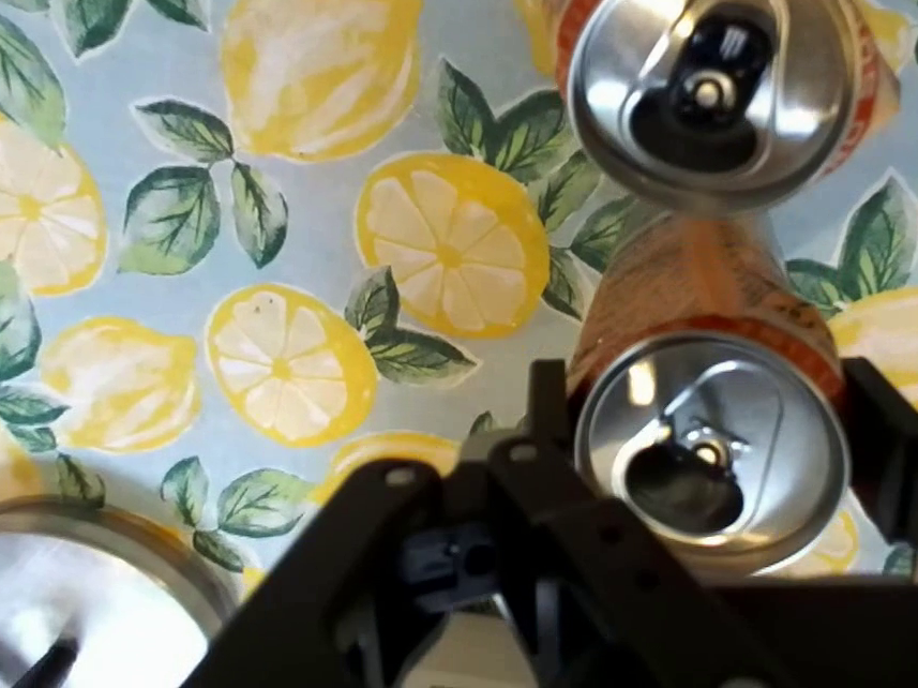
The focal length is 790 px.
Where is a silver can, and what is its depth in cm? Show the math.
Pixel: (710, 443)
Endpoints: (620, 358), (819, 535)
Apparent span = √((819 - 620)² + (535 - 358)²) = 266 px
Actual span ≈ 4.9 cm
Distance = focal length × actual span / apparent span = 790 × 4.9 / 266 = 14.6 cm
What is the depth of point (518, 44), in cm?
27.7
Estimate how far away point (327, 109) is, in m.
0.293
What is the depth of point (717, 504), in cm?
14.8
